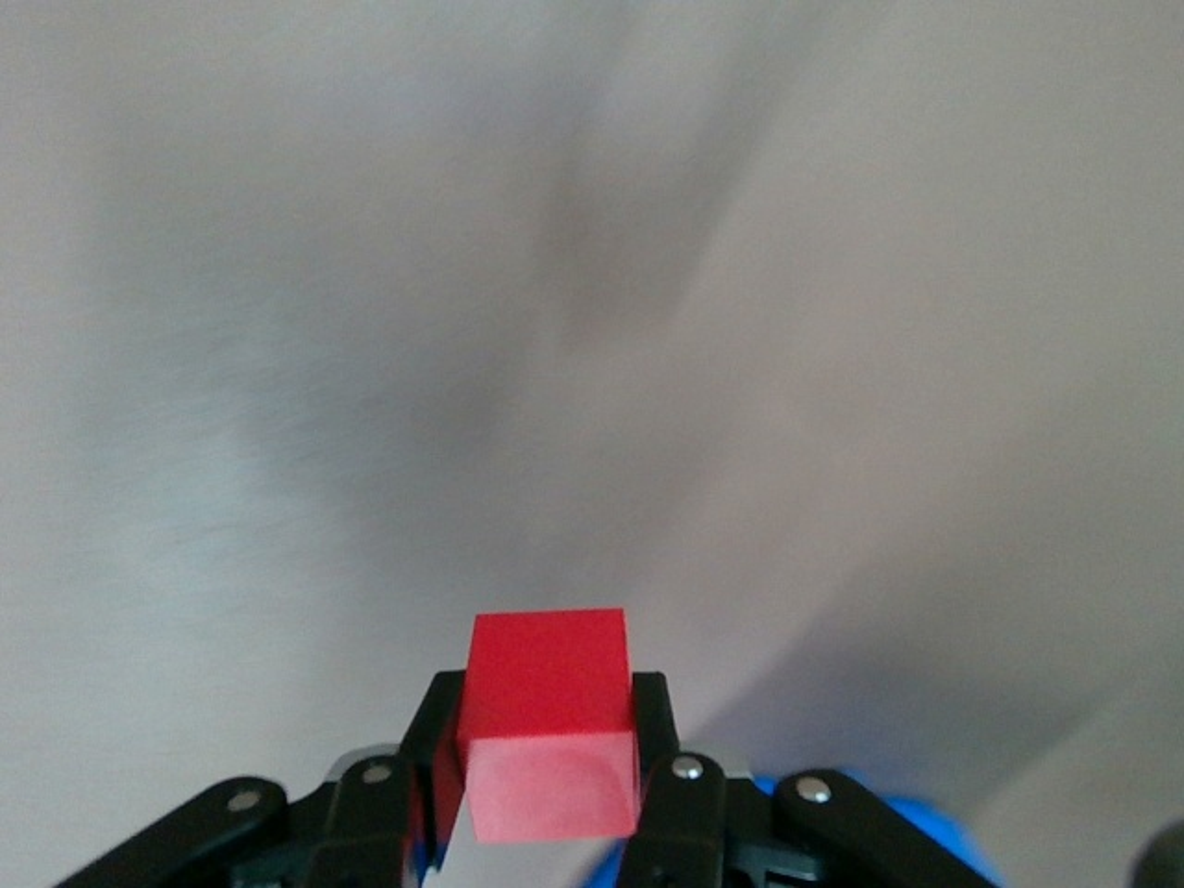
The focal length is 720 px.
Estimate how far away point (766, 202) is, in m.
0.235
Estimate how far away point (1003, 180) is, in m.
0.248
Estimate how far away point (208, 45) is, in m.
0.181
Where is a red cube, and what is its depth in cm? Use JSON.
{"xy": [544, 731], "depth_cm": 13.9}
